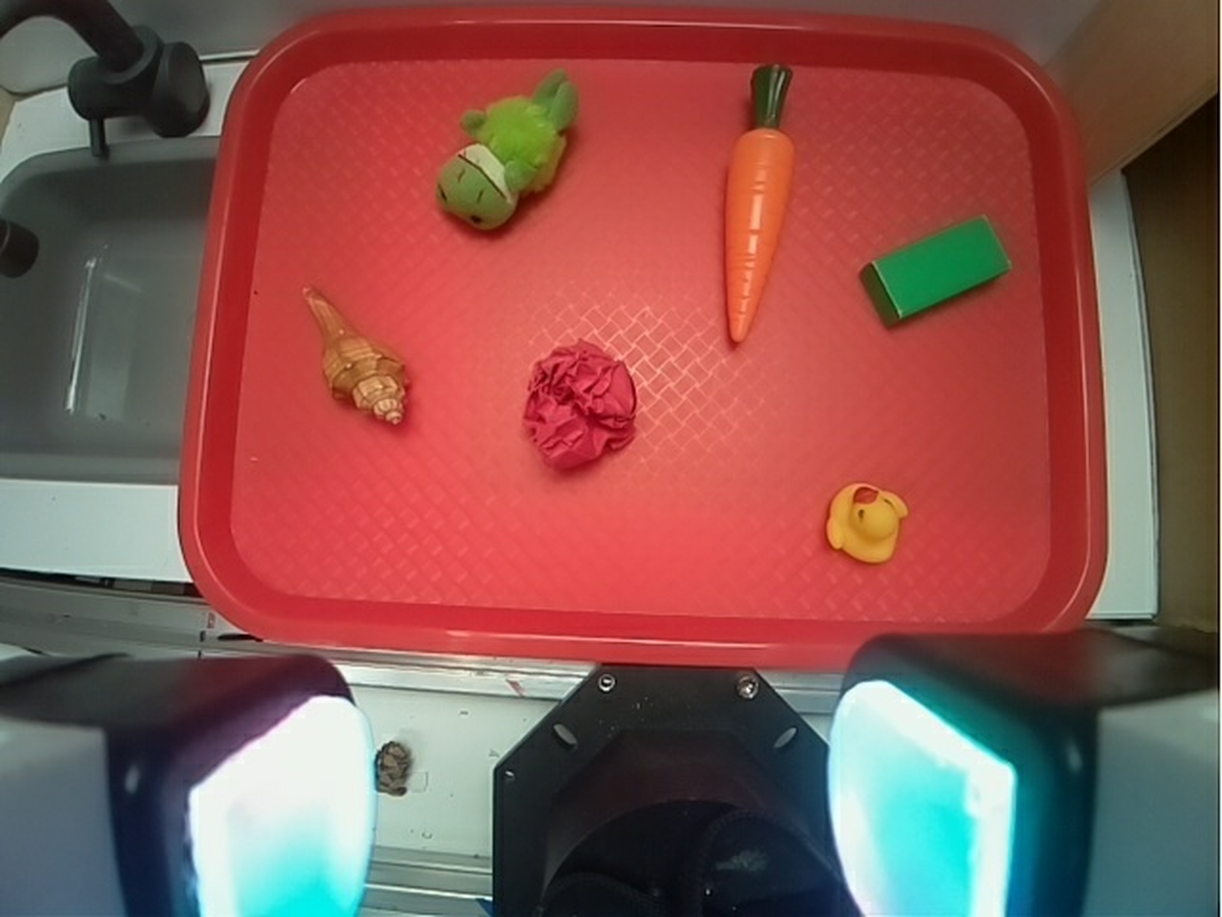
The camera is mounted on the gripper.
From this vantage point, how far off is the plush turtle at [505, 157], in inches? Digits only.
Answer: 10.3
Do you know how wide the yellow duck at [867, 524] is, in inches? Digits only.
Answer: 1.1
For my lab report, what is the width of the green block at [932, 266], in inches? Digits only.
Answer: 1.1
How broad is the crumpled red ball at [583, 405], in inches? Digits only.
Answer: 1.8
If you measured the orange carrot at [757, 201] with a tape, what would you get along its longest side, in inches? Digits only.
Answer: 4.7
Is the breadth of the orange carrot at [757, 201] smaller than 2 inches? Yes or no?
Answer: Yes.
